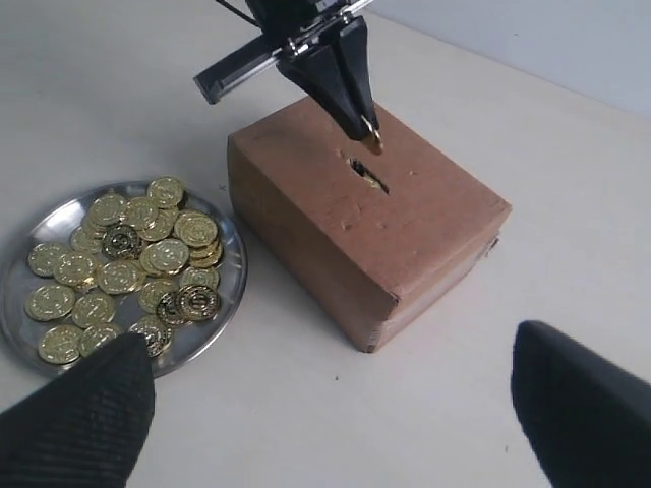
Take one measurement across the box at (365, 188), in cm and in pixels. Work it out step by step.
Physical size ~ 16.3 cm
Edges: (283, 263), (422, 138)
Size in pixels = sqrt((422 - 283)**2 + (263 - 138)**2) = 187 px
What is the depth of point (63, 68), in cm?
60.4
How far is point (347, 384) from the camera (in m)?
0.403
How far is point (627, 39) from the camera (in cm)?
58.4
